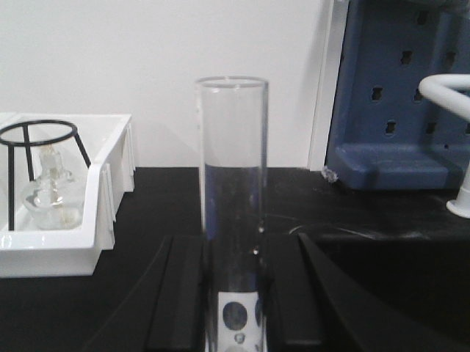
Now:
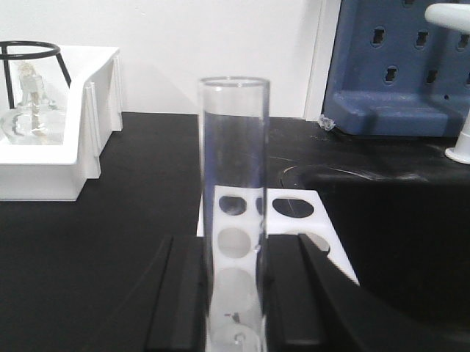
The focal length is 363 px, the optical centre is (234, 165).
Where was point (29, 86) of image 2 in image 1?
[48, 163]
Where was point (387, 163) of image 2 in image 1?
[389, 220]
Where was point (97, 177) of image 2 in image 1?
[111, 247]
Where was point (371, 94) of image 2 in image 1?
[372, 146]
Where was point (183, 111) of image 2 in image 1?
[192, 164]
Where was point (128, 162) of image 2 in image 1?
[141, 227]
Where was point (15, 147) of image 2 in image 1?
[37, 233]
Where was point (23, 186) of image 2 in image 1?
[44, 264]
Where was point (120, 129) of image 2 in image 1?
[131, 189]
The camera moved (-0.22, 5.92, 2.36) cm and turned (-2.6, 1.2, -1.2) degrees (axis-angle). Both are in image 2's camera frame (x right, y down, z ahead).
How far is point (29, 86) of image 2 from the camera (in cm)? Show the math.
Match in image 1: (48, 163)
Lens distortion: small
Without the rotation = (48, 163) rotated by (2.6, -1.2, 1.2) degrees = (38, 142)
Disparity in y = 142 − 86 = 56 px
Pixels from centre = 142 − 165 = -23 px
Depth = (focal length × move down − pixels from centre × move ahead) ÷ disparity = (363 × 5.92 − (-23) × 2.36) ÷ 56 = (2148.96 − (-54.28)) ÷ 56 = 2203.24 ÷ 56 = 39.3 cm
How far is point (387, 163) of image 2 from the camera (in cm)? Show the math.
Match in image 1: (389, 220)
Lens distortion: small
Without the rotation = (389, 220) rotated by (2.6, -1.2, 1.2) degrees = (378, 206)
Disparity in y = 206 − 163 = 43 px
Pixels from centre = 206 − 165 = 41 px
Depth = (focal length × move down − pixels from centre × move ahead) ÷ disparity = (363 × 5.92 − 41 × 2.36) ÷ 43 = (2148.96 − 96.76) ÷ 43 = 2052.2 ÷ 43 = 47.7 cm
